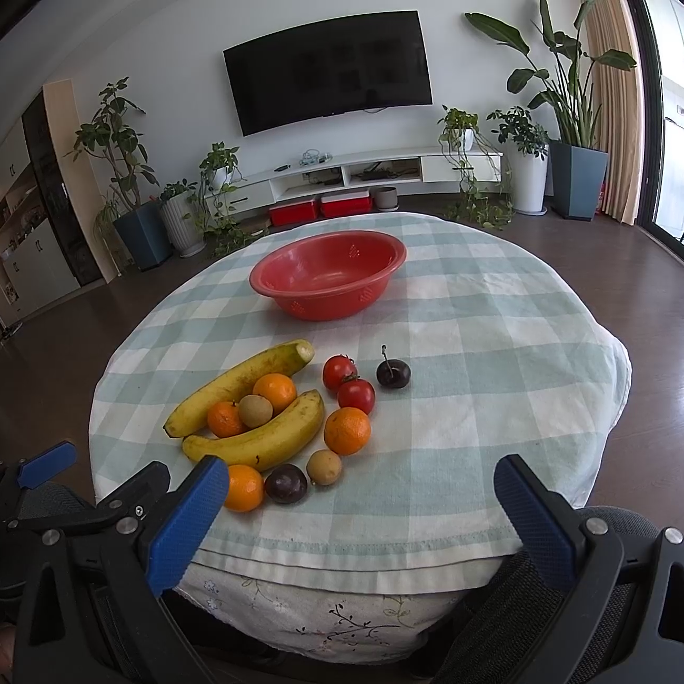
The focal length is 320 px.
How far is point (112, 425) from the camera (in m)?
0.300
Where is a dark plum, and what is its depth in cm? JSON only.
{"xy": [285, 482], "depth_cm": 20.8}
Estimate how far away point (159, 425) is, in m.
0.291
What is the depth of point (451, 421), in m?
0.247
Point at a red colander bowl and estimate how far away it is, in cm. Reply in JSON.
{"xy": [327, 274], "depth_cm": 45.3}
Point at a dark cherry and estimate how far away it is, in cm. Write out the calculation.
Location: (393, 373)
Edge pixels: (379, 365), (410, 373)
Span in pixels = √((410 - 379)² + (373 - 365)²) = 32 px
Actual span ≈ 2.8 cm
Depth = focal length · actual span / span in pixels = 320 · 2.8 / 32 = 28.0 cm
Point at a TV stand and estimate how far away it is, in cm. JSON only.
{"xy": [359, 168], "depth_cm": 191.6}
